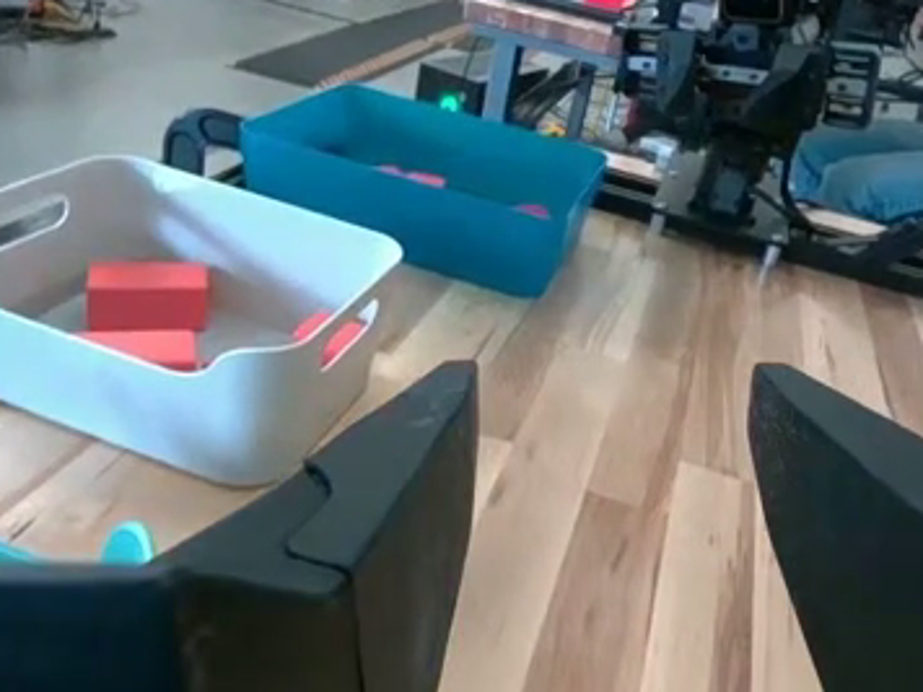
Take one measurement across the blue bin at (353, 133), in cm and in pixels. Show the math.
True size ≈ 24.9 cm
Edge pixels: (243, 138), (578, 228)
Size in the image = sqrt((578 - 243)^2 + (228 - 138)^2) = 347 px
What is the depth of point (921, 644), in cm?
6.7
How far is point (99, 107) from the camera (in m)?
3.060
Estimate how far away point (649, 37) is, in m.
0.641
